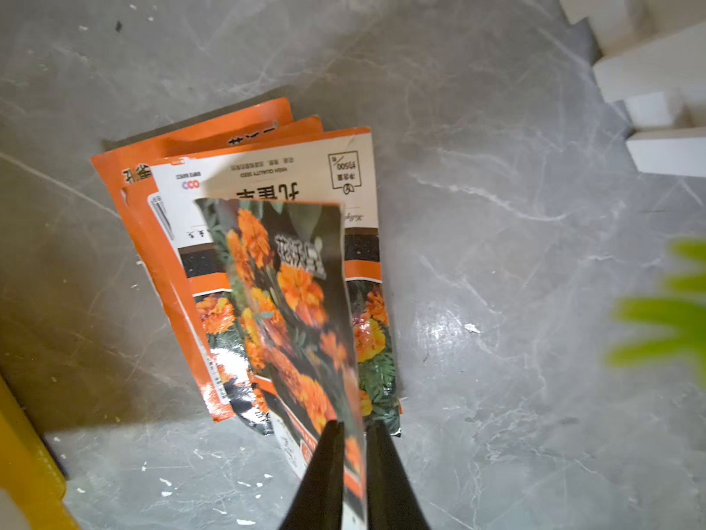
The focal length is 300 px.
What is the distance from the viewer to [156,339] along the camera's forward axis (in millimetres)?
202

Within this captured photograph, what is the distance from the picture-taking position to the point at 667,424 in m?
0.197

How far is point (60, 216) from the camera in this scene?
0.178 metres

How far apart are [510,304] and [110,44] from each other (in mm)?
249

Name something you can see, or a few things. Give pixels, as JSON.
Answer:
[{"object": "top packet", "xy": [283, 285]}]

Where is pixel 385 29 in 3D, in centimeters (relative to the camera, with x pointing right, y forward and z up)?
(1.5, 13.8, 10.1)

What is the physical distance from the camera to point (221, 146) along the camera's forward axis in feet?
0.507

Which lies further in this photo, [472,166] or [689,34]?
[472,166]

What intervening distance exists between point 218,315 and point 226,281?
0.94 inches

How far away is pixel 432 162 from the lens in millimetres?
155

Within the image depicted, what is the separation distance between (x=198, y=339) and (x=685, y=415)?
318 millimetres

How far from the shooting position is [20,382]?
223 millimetres

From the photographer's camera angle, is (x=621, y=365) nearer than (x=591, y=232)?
No

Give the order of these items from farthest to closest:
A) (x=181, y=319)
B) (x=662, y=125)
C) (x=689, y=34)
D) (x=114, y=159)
1. (x=181, y=319)
2. (x=114, y=159)
3. (x=662, y=125)
4. (x=689, y=34)

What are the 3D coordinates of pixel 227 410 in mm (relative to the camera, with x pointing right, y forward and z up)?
(-89, 211, -97)

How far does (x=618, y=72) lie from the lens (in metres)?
0.129

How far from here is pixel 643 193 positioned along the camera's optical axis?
0.153m

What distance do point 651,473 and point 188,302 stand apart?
33.2 cm
